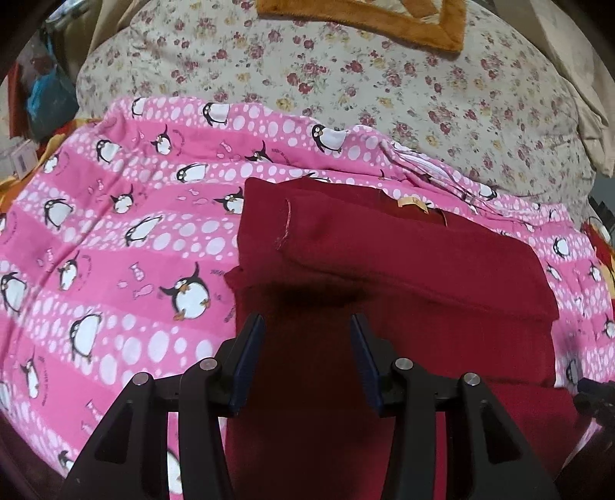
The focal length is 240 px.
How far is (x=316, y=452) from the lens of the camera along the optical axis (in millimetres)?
106

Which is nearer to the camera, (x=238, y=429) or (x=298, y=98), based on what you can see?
(x=238, y=429)

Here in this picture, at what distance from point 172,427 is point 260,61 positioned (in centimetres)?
51.1

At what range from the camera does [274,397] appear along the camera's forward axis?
0.13m

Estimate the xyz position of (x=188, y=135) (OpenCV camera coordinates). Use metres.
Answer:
(-0.203, -0.210, 0.329)

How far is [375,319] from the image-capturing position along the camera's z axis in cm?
17.3

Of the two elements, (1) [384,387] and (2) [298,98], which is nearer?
(1) [384,387]

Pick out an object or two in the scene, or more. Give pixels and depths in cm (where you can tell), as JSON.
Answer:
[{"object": "orange-bordered cushion", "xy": [384, 19]}, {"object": "small tan label", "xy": [413, 201], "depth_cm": 31.4}, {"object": "blue bag", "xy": [46, 96]}, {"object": "floral bedspread", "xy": [346, 77], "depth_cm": 31.4}, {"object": "pink penguin-print blanket", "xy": [115, 230], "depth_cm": 23.4}, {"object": "dark red garment", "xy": [404, 277], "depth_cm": 18.7}]

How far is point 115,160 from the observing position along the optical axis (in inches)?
10.69

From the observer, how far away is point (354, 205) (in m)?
0.24

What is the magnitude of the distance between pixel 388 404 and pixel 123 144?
1.622 ft

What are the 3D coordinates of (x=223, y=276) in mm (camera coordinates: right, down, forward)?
(-73, 16, 198)

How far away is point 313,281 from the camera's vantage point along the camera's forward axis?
179 millimetres

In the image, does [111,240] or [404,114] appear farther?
[404,114]

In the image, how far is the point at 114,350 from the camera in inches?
5.14

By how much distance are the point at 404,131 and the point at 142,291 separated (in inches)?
16.69

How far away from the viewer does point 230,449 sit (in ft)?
0.35

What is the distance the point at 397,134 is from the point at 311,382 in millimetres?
374
